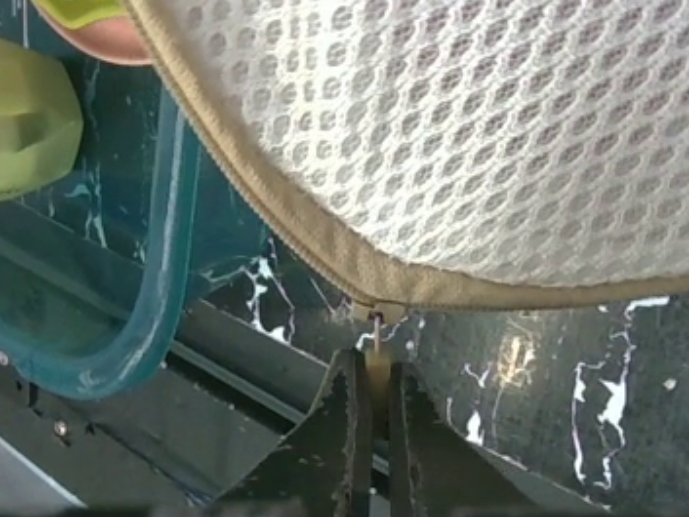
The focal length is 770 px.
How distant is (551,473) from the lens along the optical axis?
26.7 centimetres

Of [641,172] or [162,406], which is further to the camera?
[162,406]

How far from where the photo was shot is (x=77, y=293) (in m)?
0.404

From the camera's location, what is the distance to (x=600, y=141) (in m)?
0.116

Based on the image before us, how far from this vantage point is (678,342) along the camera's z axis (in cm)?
23.1

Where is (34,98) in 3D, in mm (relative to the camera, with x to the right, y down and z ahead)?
(-142, -73, 359)

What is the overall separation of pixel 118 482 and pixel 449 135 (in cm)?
37.5

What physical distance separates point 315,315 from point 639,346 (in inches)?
5.37

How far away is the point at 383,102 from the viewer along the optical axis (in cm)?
11.8

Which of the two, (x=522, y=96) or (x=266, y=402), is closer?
(x=522, y=96)

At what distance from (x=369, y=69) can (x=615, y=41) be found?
0.036 metres

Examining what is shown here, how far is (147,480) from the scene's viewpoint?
0.415 metres

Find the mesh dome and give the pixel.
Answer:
(541, 36)

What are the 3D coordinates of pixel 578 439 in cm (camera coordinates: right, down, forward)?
(8.1, 6.3, 25.9)

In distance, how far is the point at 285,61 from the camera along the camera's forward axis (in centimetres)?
11.8

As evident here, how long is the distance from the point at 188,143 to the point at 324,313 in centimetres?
11.3

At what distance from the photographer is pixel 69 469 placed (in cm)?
46.3
